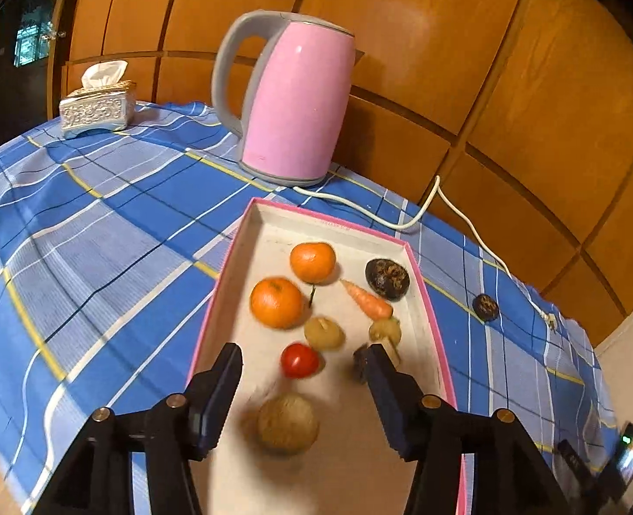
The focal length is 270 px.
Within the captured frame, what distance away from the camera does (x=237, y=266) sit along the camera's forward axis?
226 millimetres

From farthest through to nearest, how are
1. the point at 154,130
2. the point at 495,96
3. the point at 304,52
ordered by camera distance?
the point at 154,130
the point at 495,96
the point at 304,52

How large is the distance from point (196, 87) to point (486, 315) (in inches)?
30.48

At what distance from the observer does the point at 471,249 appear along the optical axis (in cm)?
43.9

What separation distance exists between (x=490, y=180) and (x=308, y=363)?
485 mm

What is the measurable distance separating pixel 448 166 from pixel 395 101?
0.16 metres

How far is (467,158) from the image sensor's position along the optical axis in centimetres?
42.7

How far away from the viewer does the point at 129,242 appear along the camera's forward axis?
218 mm

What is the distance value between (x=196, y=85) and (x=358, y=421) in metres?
0.75

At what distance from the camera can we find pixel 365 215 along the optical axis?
381 mm

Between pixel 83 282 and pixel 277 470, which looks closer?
pixel 277 470

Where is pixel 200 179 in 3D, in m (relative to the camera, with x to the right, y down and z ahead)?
(-0.155, -0.108, 0.328)

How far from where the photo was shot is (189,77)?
0.52 m

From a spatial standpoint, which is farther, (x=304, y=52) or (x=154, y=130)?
(x=154, y=130)

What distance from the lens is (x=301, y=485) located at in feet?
0.40

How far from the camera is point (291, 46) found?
251mm

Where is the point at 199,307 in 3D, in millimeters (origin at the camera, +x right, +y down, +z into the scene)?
(-92, 39, 195)

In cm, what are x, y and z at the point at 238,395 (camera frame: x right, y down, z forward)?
(-5.1, 9.0, 15.4)

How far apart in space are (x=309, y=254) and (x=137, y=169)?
0.973 feet

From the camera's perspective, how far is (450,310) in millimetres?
306

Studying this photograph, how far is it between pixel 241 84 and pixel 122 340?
0.56 m

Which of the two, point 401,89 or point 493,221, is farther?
point 493,221

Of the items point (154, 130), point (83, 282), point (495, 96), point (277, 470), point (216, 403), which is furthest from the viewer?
point (154, 130)
